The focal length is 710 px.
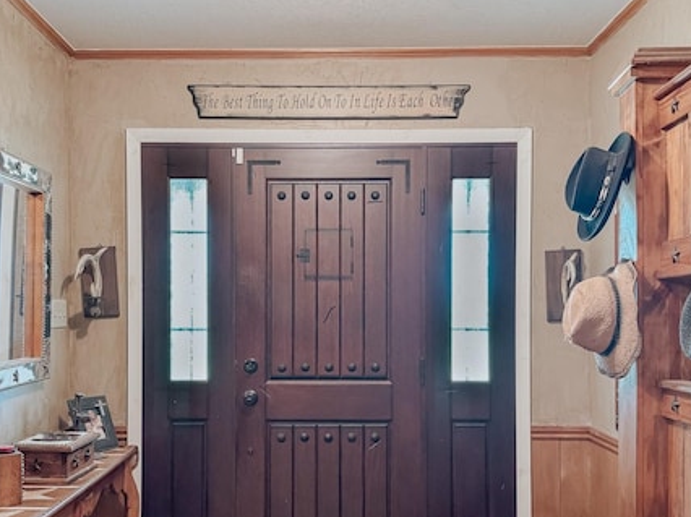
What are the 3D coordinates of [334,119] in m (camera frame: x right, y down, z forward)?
(-0.05, -0.61, 3.19)

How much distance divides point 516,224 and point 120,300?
5.84 ft

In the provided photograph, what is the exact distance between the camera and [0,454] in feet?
6.68

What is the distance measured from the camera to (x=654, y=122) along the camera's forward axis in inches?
68.7

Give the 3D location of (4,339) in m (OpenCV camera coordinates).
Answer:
(-1.19, 0.28, 2.43)

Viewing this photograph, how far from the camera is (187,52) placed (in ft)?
10.4

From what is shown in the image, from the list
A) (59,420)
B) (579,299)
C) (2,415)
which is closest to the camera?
(579,299)

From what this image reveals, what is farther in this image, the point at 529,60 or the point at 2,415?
the point at 529,60

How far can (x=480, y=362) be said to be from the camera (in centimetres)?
315

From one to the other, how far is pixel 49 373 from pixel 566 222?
2.28 m

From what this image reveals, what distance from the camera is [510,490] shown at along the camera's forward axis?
309cm

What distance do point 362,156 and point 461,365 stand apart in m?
1.02

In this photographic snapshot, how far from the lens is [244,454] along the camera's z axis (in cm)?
307

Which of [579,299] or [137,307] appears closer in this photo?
[579,299]

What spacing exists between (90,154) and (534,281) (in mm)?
2049

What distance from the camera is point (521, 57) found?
3.23 m

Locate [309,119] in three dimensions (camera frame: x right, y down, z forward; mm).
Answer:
(-163, -613, 3186)

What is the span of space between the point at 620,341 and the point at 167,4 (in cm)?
203

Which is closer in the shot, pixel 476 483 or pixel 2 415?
pixel 2 415

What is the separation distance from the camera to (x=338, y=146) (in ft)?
10.4

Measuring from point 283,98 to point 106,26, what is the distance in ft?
2.56

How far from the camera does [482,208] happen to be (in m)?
3.19

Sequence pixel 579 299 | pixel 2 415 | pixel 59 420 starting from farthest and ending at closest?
pixel 59 420, pixel 2 415, pixel 579 299
